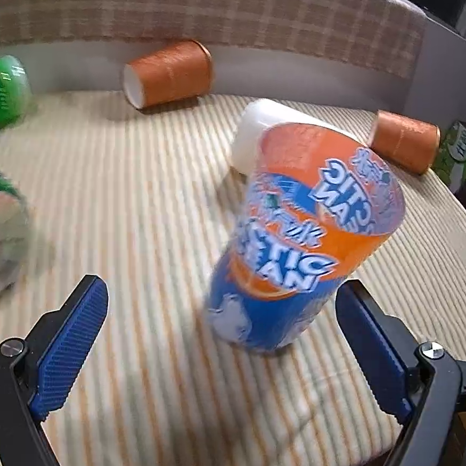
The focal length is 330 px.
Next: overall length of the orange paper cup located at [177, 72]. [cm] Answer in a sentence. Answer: At full length, the orange paper cup located at [177, 72] measures close to 10.0 centimeters.
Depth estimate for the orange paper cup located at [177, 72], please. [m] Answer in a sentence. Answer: The orange paper cup located at [177, 72] has a depth from the camera of 0.325 meters.
